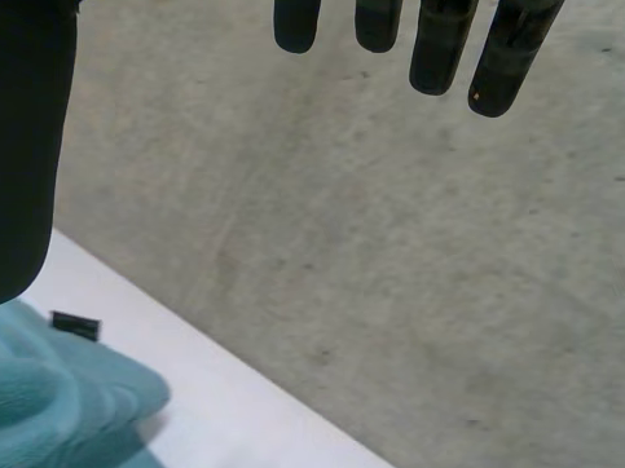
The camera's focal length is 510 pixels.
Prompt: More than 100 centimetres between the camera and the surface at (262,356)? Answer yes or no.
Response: No

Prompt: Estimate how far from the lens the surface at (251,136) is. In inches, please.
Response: ~27.9 inches

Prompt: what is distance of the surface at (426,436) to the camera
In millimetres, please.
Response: ~663 millimetres

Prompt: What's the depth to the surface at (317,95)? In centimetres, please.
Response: ~68.1 centimetres

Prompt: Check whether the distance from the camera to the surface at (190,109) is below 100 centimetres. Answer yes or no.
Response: Yes

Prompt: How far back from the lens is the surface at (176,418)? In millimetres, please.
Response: ~561 millimetres

